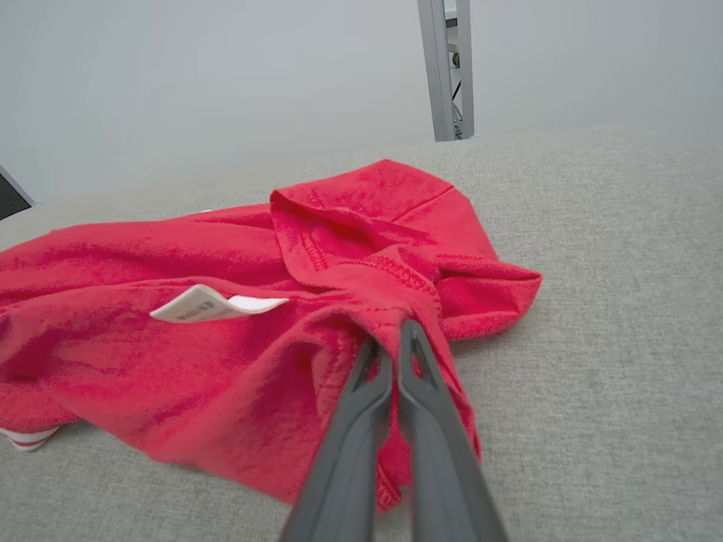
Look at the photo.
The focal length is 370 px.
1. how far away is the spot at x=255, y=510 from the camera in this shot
The spot at x=255, y=510 sits 13.6 cm from the camera.
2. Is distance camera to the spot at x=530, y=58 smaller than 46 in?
yes
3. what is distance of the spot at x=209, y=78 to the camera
From the lens, the spot at x=209, y=78 is about 66.6 cm away.
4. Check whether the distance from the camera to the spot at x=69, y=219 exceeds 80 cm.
no
